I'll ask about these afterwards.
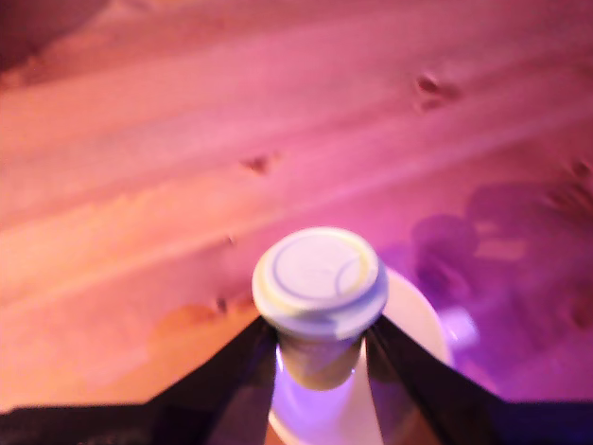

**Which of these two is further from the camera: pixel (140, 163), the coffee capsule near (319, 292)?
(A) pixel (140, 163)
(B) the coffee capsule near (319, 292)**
A

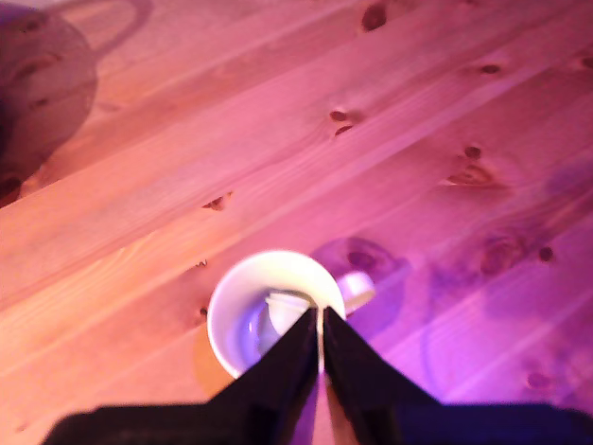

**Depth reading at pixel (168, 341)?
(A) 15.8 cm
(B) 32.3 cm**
B

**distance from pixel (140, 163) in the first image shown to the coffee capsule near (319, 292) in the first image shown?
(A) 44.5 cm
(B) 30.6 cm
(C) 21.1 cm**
C

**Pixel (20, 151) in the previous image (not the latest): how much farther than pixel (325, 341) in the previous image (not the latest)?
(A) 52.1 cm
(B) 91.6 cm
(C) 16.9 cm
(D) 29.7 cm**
C

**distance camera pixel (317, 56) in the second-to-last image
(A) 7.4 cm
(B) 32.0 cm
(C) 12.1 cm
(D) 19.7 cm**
B

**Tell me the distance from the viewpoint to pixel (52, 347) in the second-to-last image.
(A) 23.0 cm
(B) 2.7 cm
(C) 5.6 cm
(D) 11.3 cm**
A

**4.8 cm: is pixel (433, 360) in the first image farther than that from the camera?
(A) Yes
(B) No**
A

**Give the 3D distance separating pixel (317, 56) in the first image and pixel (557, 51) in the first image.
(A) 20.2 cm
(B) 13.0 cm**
A

